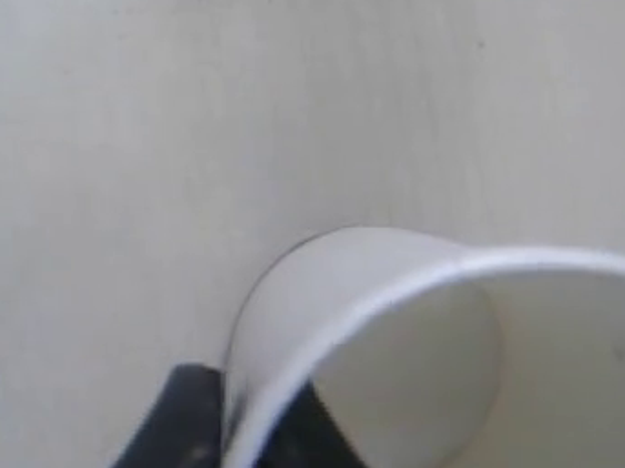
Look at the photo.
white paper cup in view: Yes
